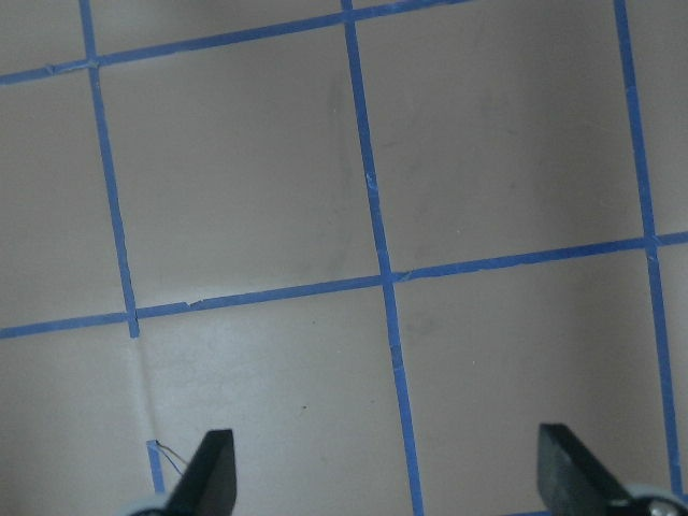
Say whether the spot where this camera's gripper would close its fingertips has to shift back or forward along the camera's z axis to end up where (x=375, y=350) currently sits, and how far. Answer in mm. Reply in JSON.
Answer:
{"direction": "forward", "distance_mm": 308}

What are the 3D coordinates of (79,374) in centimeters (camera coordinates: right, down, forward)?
(-26.5, 11.7, 48.3)

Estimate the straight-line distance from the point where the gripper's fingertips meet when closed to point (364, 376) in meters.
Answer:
0.32

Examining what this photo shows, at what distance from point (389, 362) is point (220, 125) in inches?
10.73

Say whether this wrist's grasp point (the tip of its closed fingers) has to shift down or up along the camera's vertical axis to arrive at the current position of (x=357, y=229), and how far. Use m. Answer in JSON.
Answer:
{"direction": "up", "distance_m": 0.083}

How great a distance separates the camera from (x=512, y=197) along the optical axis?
17.84 inches

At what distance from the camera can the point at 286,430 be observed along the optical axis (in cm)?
47.6

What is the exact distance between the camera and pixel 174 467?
0.48 m

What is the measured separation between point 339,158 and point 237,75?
0.399ft

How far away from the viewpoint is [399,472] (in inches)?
18.62

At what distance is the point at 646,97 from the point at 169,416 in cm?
53.3

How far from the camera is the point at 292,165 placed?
18.16 inches

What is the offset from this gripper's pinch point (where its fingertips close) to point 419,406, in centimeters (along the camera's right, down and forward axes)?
(5.5, 8.4, 30.9)

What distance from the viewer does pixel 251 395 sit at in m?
0.48

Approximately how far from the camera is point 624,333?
45.5 cm

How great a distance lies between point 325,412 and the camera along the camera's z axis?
1.553 feet

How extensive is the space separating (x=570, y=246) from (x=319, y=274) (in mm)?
231

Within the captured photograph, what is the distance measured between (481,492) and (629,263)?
254mm

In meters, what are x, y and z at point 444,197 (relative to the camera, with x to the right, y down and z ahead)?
(0.086, -0.053, 0.456)

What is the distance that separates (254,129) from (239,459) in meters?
0.32

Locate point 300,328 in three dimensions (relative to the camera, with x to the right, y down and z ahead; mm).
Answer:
(-47, 70, 470)

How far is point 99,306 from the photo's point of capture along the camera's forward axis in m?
0.48
